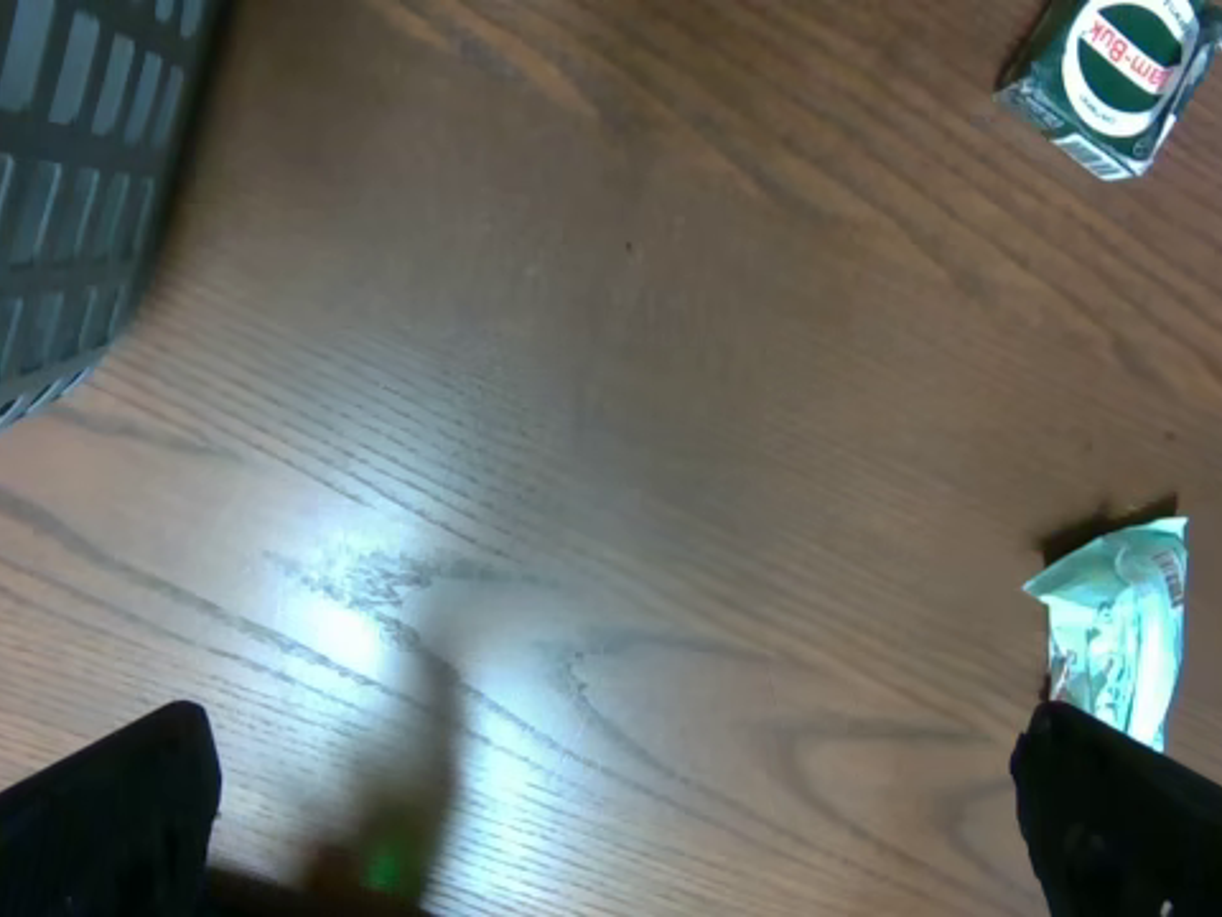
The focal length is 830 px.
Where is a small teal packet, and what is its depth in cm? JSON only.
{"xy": [1108, 589], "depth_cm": 38.3}
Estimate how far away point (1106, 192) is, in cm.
34.4
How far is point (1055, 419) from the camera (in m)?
0.365
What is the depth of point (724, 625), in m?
0.377
